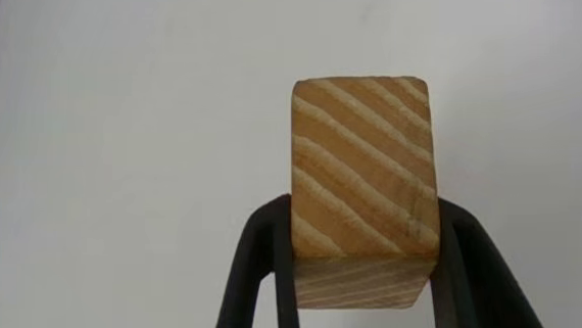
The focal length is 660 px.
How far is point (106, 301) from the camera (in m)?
0.30
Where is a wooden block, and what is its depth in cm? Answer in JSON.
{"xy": [362, 190], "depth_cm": 11.3}
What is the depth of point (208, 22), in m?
0.26
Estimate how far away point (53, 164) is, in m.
0.29
